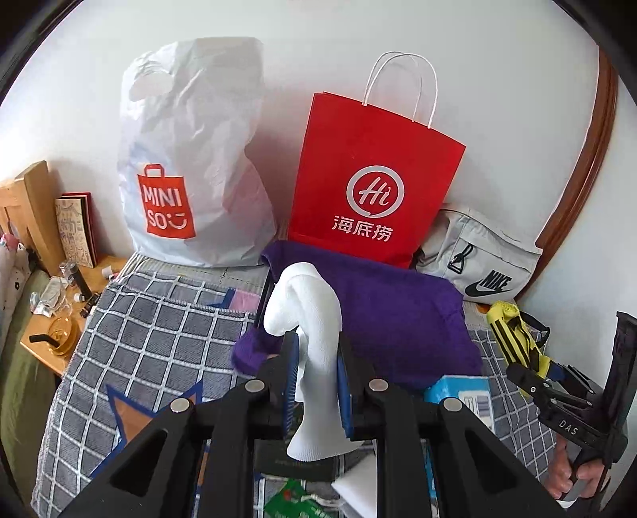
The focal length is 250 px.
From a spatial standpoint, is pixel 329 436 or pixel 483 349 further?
pixel 483 349

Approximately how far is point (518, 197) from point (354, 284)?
0.498 meters

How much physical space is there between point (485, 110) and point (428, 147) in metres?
0.237

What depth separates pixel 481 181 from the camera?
1.382 ft

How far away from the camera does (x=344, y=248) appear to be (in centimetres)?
40.8

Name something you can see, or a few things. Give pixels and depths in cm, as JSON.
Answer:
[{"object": "checked bedspread", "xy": [159, 339], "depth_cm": 26.7}]

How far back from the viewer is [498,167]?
39.2cm

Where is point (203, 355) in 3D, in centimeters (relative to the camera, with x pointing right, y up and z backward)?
(-13.8, -9.7, -26.9)

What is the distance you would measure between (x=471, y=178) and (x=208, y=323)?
56.9 centimetres

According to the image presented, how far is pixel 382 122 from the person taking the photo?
262 mm

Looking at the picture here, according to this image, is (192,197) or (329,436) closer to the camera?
(329,436)

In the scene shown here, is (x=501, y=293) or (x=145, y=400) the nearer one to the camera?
(x=145, y=400)

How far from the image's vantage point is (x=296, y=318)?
0.399ft

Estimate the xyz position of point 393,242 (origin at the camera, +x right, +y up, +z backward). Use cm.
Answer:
(13.2, 5.8, -39.3)

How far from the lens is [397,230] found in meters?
0.376

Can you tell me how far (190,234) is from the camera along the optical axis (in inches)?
11.27

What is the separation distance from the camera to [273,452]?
0.543 feet

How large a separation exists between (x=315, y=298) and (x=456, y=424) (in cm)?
8.4
